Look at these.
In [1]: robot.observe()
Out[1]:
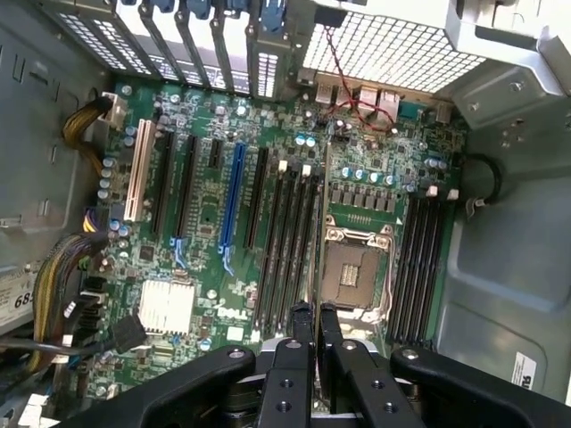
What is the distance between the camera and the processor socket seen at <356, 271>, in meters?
0.324
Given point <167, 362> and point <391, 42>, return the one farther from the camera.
point <167, 362>
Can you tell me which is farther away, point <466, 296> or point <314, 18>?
point <466, 296>
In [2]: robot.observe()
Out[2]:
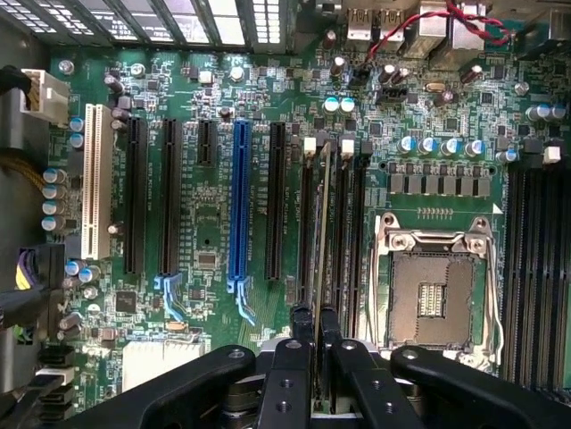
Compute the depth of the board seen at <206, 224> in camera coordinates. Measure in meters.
0.209
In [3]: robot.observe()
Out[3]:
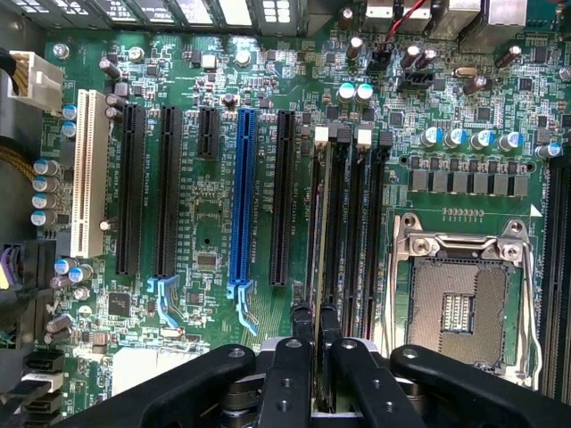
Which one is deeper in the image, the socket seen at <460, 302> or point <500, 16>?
socket seen at <460, 302>
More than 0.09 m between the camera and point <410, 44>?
yes
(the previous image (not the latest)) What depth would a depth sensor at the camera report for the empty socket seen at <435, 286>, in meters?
0.210
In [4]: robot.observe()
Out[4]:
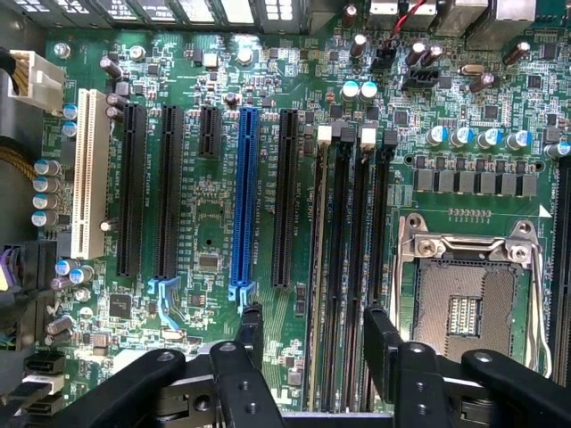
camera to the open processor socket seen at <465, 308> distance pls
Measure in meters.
0.180
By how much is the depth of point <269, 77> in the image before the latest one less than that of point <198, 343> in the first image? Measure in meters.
0.126
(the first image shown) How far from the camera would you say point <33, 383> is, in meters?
0.261
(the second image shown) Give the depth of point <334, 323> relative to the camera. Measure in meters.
0.137
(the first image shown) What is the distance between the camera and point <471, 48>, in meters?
0.189
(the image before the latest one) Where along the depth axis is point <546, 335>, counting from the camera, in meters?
0.183
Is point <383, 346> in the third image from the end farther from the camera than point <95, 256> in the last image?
yes
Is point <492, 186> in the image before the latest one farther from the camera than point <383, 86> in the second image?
no
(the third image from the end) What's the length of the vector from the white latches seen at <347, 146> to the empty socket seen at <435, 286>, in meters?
0.100
